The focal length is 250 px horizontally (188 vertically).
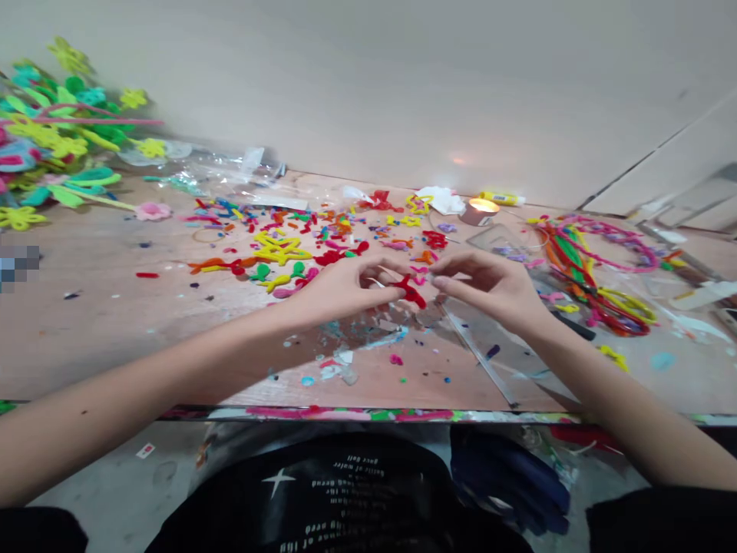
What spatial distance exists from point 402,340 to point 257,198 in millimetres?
391

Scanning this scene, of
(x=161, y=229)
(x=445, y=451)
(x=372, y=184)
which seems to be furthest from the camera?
(x=372, y=184)

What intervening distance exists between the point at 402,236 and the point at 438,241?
6.3 cm

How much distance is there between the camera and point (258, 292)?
0.290 metres

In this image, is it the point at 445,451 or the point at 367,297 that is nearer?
the point at 367,297

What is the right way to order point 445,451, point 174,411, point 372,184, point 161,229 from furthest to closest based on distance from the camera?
point 372,184 → point 445,451 → point 161,229 → point 174,411

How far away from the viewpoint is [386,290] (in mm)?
210

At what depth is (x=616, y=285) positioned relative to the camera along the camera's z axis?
0.420 m

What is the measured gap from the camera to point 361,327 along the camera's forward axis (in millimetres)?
277

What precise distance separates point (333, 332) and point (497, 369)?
18.7 centimetres

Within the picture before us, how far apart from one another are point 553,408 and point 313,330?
0.267 meters

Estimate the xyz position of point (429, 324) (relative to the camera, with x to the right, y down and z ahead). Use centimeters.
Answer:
(7.4, 7.8, 29.7)

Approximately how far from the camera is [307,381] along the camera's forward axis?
22.4 cm

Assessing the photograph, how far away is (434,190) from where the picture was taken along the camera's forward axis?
1.769ft

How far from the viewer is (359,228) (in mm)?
423

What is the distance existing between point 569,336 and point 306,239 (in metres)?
0.345

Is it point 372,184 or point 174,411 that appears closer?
point 174,411

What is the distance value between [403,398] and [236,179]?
518 millimetres

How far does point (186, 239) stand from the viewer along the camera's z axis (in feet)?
1.106

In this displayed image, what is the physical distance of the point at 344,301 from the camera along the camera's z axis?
7.49 inches

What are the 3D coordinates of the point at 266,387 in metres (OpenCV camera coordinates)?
(-0.090, 0.131, 0.214)

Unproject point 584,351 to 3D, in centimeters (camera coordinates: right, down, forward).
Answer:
(17.4, 8.0, 19.7)
